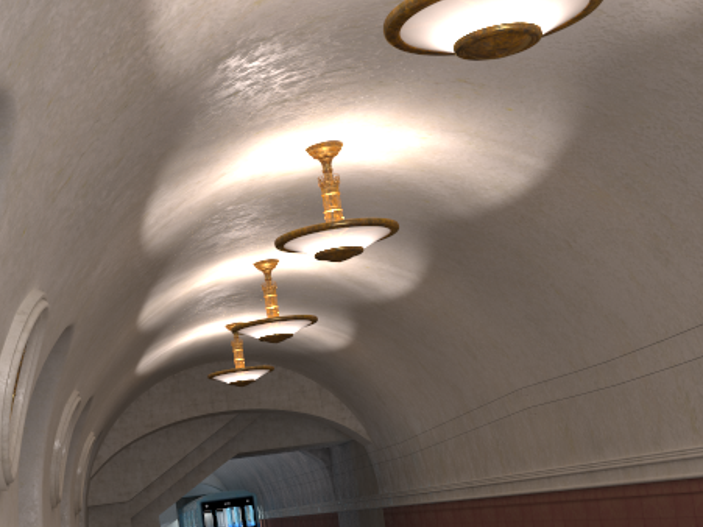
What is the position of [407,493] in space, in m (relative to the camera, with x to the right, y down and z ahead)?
(0.96, 3.93, 23.64)

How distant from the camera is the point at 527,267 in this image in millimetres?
13437

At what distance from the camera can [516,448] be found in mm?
16970

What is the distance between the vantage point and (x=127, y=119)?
772 cm

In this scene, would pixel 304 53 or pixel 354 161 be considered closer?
pixel 304 53

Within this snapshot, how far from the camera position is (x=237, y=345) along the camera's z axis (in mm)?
20597

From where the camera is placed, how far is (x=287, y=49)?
28.3ft

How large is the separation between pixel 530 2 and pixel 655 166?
4107 millimetres

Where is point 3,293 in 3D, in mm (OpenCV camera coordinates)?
(-1803, 151, 7061)

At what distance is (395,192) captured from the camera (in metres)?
12.9

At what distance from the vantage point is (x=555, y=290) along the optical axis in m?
13.4

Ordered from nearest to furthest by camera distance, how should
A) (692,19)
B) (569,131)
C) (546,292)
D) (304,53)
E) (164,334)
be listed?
(692,19) → (304,53) → (569,131) → (546,292) → (164,334)

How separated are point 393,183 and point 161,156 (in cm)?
376

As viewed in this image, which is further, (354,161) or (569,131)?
(354,161)

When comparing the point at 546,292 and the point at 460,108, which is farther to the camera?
the point at 546,292

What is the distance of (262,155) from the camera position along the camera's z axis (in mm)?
11100

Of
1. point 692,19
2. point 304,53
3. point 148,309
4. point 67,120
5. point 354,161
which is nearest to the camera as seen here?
point 67,120

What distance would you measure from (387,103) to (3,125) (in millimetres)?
5134

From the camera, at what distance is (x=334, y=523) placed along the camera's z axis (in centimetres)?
3239

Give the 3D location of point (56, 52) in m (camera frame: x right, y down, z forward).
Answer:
(-1.20, -0.86, 5.62)

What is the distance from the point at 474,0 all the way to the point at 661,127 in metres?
3.70

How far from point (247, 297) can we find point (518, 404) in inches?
160

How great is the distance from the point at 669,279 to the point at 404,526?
546 inches
